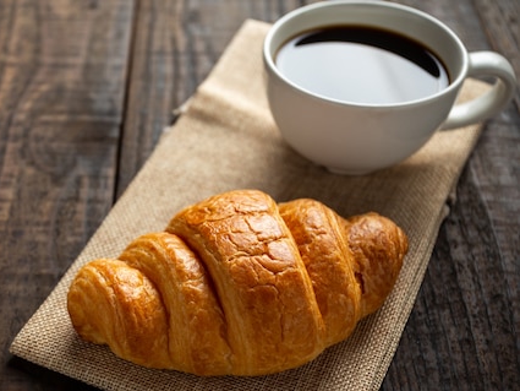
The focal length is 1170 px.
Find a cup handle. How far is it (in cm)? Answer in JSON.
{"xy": [488, 97], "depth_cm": 56.4}
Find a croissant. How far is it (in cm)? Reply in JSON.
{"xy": [239, 286], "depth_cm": 47.1}
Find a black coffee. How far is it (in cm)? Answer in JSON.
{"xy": [361, 65], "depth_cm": 56.6}
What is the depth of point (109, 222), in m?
0.563
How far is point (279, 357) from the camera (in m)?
0.478
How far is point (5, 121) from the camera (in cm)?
63.2
